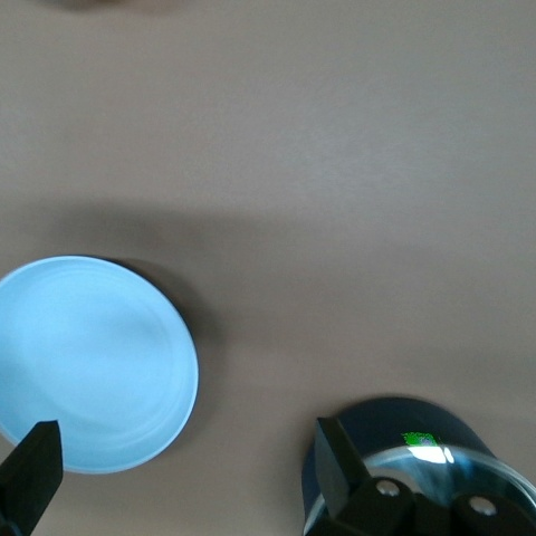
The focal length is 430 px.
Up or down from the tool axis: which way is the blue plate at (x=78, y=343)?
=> down
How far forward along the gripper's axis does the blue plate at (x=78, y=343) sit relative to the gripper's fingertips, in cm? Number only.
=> 21.2
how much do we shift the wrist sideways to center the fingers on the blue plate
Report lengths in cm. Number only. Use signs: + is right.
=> -10.8
